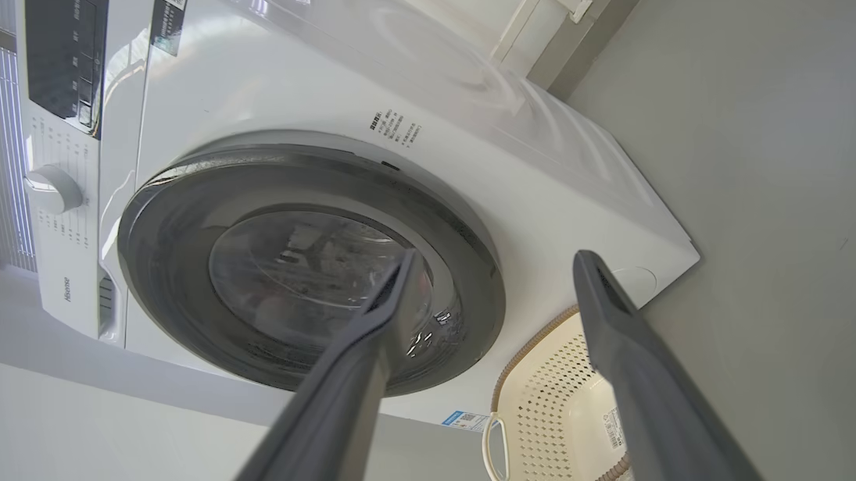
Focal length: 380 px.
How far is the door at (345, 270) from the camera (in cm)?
44.9
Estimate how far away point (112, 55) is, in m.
0.343
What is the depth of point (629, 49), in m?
1.014
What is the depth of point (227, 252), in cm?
50.4
